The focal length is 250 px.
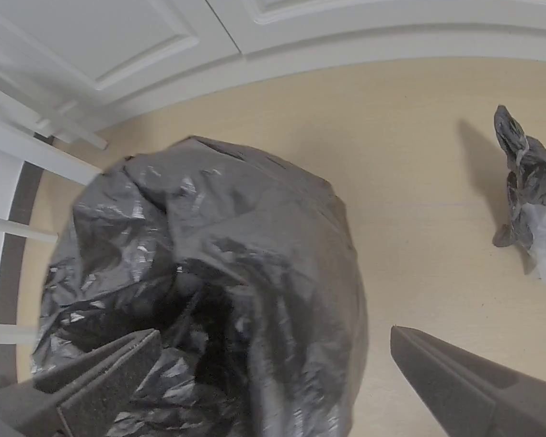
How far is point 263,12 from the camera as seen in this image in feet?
0.94

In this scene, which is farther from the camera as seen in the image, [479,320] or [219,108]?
[219,108]

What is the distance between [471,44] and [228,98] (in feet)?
1.49

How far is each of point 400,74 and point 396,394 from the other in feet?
1.53

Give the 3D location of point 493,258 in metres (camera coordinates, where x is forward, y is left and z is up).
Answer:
(0.247, -0.275, -0.052)

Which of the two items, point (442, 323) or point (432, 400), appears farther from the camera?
point (442, 323)

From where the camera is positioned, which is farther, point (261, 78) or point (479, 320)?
point (261, 78)

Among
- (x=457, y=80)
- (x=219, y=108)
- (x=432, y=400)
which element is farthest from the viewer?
(x=219, y=108)

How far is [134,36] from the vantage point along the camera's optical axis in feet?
1.05

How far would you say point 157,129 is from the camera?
53.0cm

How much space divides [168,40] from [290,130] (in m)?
0.26

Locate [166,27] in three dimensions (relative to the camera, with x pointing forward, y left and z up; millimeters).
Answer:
(310, 168, 300)

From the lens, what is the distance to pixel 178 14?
28.7cm

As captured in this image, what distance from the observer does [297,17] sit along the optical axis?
28.9 cm

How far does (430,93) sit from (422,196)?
0.17 metres

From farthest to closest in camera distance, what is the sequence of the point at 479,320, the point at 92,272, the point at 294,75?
the point at 294,75 > the point at 479,320 > the point at 92,272

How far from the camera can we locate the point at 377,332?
11.08 inches

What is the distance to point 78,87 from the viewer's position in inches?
17.02

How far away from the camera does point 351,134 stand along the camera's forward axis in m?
0.36

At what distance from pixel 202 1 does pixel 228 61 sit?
0.13m

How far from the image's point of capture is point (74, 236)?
0.14 metres

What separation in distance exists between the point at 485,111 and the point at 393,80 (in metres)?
0.15

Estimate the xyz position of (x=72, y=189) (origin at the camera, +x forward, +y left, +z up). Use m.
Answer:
(0.640, 0.627, 0.087)
